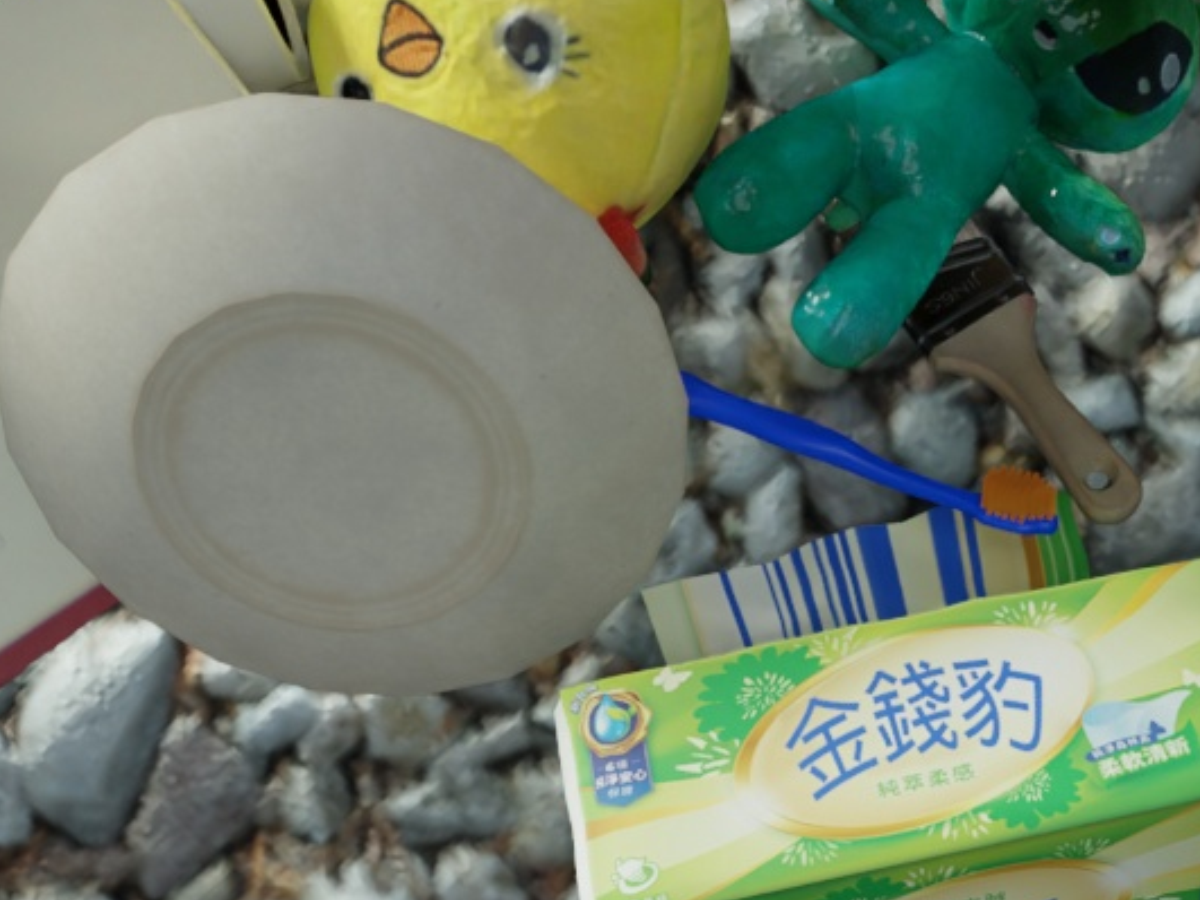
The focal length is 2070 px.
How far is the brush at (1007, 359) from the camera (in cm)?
61.0
